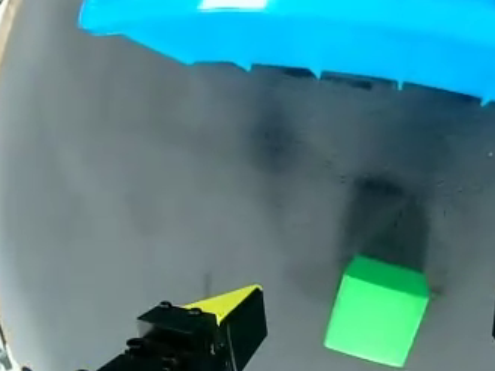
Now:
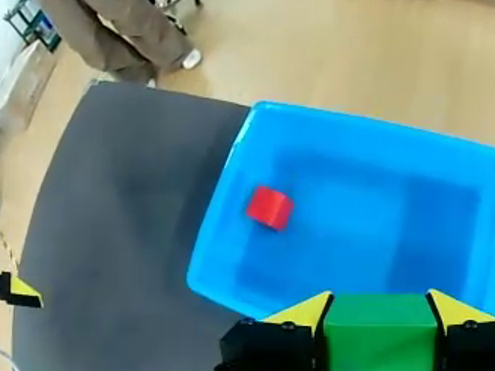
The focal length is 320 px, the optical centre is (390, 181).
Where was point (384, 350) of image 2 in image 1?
moved
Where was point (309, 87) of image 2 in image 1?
out of view
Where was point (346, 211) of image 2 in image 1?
out of view
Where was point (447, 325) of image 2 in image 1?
moved
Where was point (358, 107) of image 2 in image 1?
out of view
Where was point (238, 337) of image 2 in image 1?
on the gripper
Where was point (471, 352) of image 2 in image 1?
on the gripper
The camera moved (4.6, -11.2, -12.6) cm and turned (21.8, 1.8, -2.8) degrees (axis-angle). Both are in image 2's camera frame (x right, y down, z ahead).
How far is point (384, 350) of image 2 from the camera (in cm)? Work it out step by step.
Same point in image 1: it moved, so can't triangulate
Depth by eye ≈ 8.7 cm
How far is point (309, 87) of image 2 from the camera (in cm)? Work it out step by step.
Same point in image 1: out of view, so can't triangulate
Depth by eye ≈ 124.0 cm
